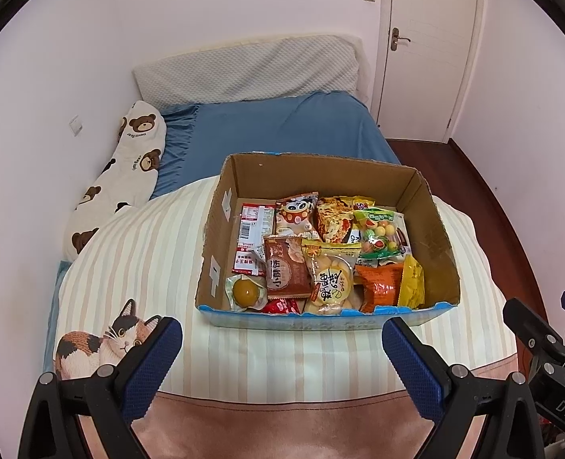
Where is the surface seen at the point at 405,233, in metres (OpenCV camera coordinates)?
(0.218, 0.005, 0.395)

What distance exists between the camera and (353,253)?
13.54 inches

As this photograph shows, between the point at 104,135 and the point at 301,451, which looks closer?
the point at 301,451

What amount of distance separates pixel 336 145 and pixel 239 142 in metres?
0.492

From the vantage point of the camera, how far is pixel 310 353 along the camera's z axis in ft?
1.032

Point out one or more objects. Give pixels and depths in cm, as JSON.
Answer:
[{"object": "open cardboard box", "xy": [435, 231], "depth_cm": 33.5}, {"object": "orange bag", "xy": [379, 285], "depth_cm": 32.2}, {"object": "bear-print pillow", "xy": [127, 167], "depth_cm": 103.5}, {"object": "brown packet", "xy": [285, 273], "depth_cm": 33.3}, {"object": "striped quilt", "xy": [151, 255], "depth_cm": 39.2}, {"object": "pink blanket", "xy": [279, 443], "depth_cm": 24.9}]

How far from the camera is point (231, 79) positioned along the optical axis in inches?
54.73

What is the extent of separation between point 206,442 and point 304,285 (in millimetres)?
287

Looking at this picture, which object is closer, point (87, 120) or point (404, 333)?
point (404, 333)

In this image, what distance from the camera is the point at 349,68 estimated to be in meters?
1.364

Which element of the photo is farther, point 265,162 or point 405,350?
point 265,162

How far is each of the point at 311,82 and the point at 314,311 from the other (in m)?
1.594

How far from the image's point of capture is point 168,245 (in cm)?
40.2

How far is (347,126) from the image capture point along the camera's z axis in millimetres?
1216

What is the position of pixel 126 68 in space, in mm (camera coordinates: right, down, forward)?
(-1053, -1132, 1151)

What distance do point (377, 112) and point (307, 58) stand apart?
75.3 centimetres

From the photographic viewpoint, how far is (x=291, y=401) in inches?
11.09

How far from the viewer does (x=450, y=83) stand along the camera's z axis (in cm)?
141.2
